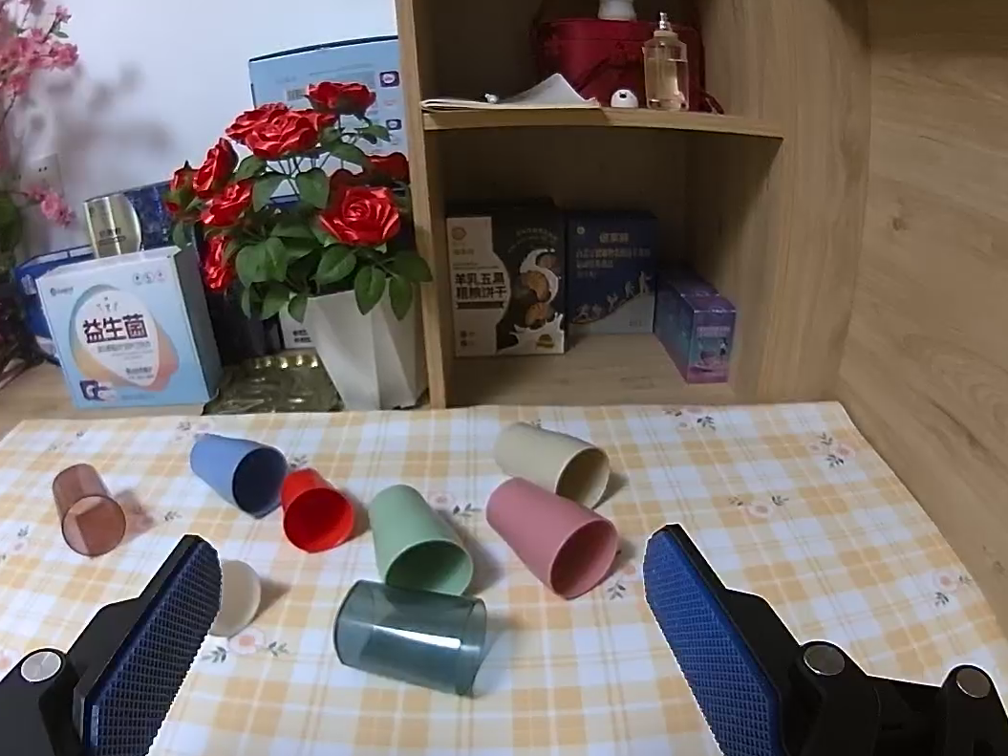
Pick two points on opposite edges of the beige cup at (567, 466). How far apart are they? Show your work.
True size ≈ 12.0 cm
Endpoints: (498, 438), (608, 483)
Size in the image = √((608 − 498)² + (483 − 438)²) = 119 px
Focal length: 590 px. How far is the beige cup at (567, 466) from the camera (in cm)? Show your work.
Distance = focal length × true size / size in the image = 590 × 12.0 / 119 = 59.5 cm
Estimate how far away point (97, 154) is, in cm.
96.8
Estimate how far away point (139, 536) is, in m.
0.547
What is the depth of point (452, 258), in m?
0.847
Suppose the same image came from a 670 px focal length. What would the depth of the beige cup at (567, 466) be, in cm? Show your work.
Distance = focal length × true size / size in the image = 670 × 12.0 / 119 = 67.6 cm
